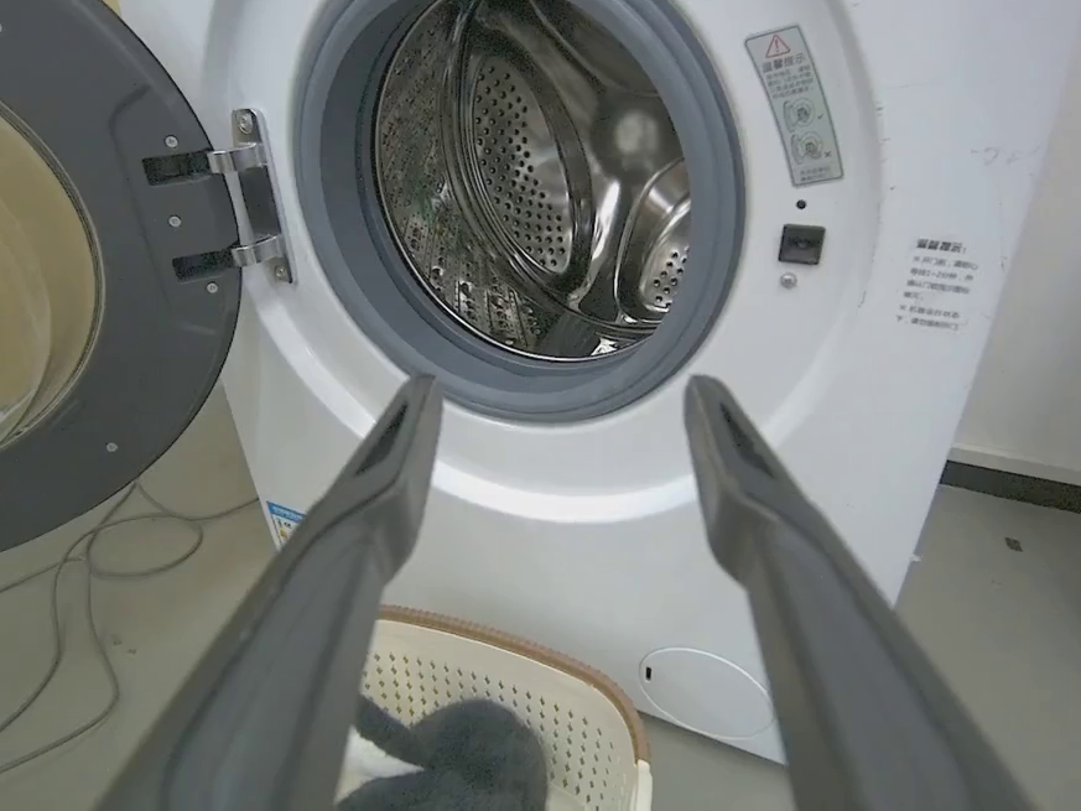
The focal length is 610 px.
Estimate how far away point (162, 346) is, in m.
0.47
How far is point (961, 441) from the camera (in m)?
0.83
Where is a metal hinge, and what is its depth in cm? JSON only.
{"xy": [243, 162], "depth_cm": 46.4}
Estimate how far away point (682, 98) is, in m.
0.33
